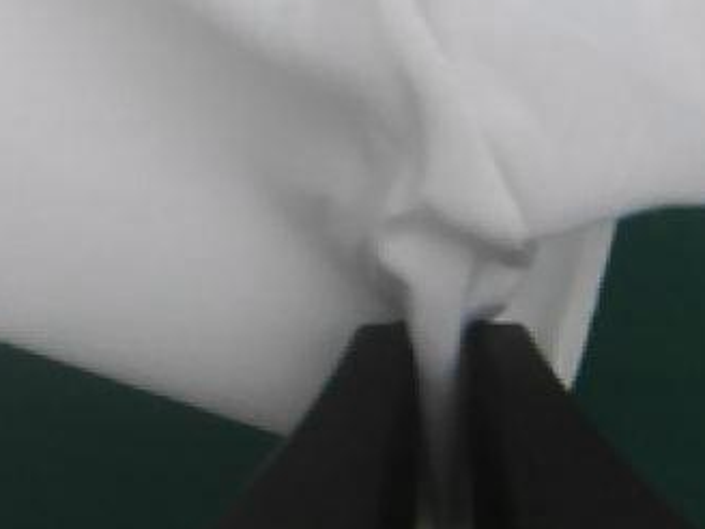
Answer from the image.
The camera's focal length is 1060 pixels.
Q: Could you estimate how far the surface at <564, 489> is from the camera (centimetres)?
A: It's roughly 8.6 cm from the lens.
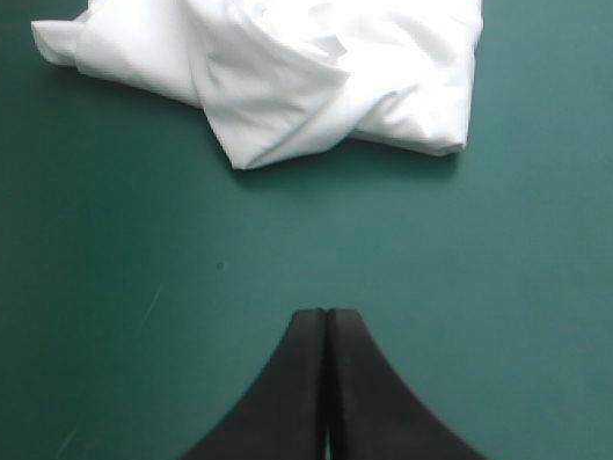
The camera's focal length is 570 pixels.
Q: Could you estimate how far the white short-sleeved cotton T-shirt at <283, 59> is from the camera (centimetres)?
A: It's roughly 33.5 cm from the lens.
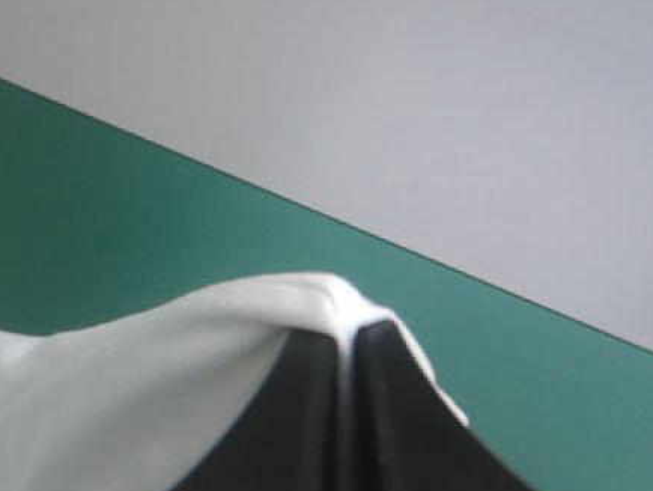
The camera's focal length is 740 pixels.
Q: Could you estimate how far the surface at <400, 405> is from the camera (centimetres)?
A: It's roughly 9.2 cm from the lens.
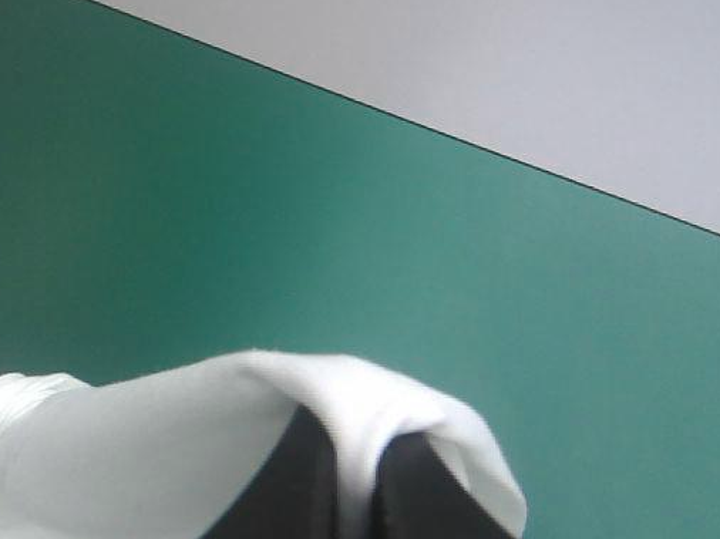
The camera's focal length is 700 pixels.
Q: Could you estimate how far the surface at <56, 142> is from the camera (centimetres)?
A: It's roughly 40.6 cm from the lens.
